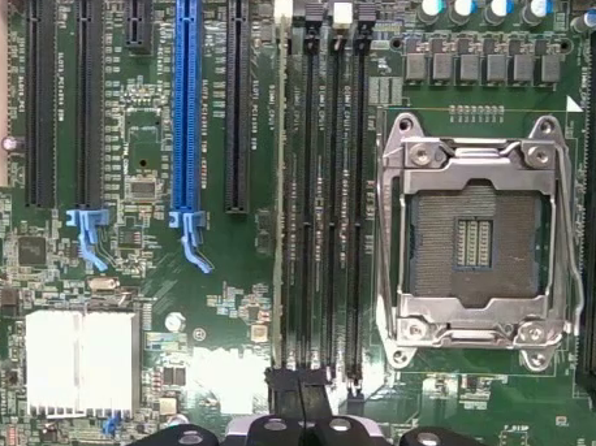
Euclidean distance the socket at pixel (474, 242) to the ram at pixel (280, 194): 3.2 in.
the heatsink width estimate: 1.8 in.
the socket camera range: 8.1 in.
